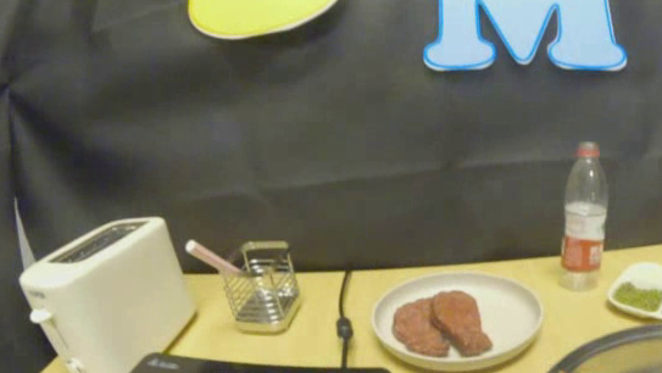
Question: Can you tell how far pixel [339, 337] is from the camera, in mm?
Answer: Maybe 427 mm.

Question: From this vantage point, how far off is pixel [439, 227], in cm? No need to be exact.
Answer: I'd estimate 61 cm.

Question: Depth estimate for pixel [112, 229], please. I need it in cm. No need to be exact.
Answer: That's 52 cm.

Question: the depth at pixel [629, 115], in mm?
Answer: It's 498 mm away.

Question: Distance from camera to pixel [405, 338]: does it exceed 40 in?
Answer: no

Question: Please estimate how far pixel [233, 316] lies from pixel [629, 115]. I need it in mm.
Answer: They're about 721 mm apart.

